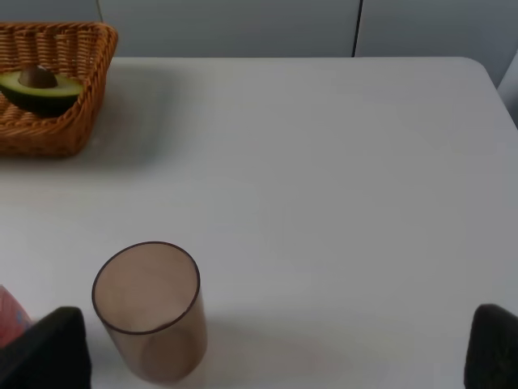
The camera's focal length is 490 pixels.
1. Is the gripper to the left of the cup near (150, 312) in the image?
No
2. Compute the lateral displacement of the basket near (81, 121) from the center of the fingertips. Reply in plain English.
Centering the tool tip on the basket near (81, 121) calls for a sideways translation of 178 mm left.
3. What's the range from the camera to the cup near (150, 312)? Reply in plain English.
From where the picture was taken, the cup near (150, 312) is about 378 mm away.
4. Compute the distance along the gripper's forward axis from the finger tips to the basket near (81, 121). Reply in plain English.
Looking down the gripper's axis, the fingertips are behind the basket near (81, 121) by 381 mm.
